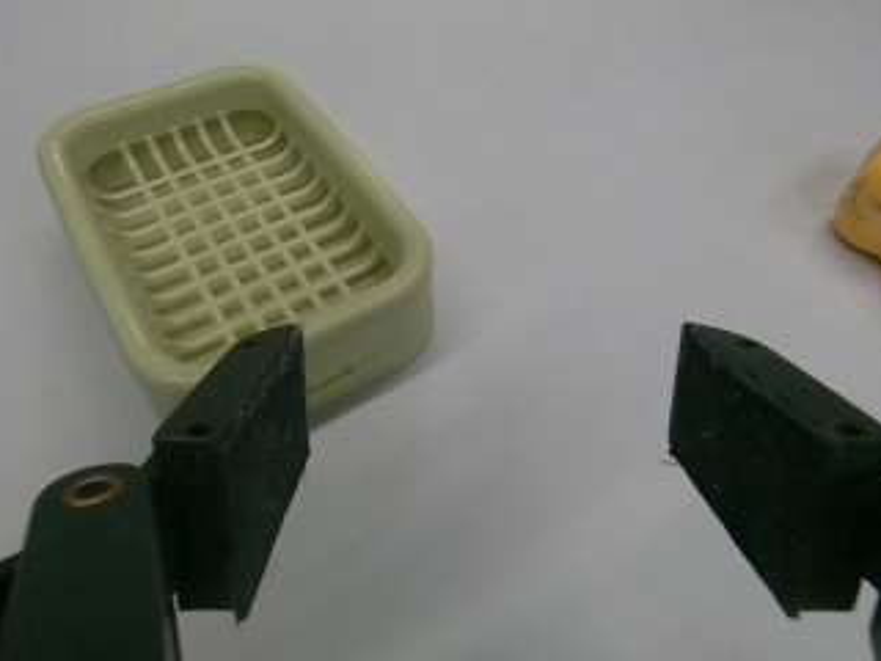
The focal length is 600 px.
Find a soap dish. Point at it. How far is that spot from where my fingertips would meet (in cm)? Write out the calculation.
Where the fingertips would meet: at (477, 370), depth ≈ 11.4 cm
Soap dish: at (243, 229), depth ≈ 19.0 cm
Forward = object depth - fingertip depth = 19.0 - 11.4 = 7.6 cm
Right of the fingertips ≈ -6.8 cm
Down from the fingertips ≈ -4.0 cm
Total distance = √(forward² + right² + down²) = √(7.6² + (-6.8)² + (-4.0)²) = 11.0 cm
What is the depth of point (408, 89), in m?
0.262
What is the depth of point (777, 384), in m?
0.079
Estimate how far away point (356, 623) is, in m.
0.137
